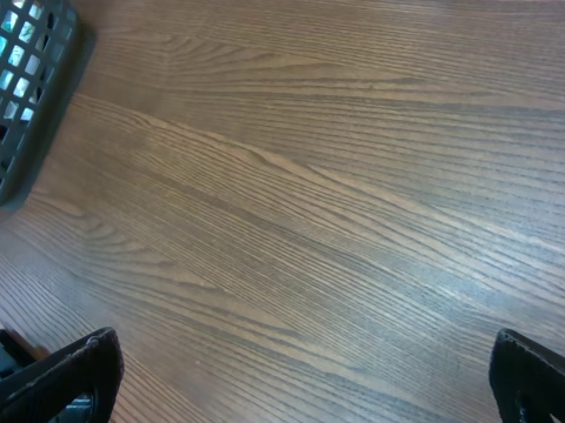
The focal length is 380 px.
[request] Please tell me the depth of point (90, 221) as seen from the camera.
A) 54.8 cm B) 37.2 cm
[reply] A
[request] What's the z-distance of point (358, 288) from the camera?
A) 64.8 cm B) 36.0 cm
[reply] B
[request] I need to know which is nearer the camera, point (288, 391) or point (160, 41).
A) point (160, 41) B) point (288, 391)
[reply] B
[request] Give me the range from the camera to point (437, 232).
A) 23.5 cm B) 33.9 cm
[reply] B
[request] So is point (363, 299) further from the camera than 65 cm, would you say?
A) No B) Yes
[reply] A
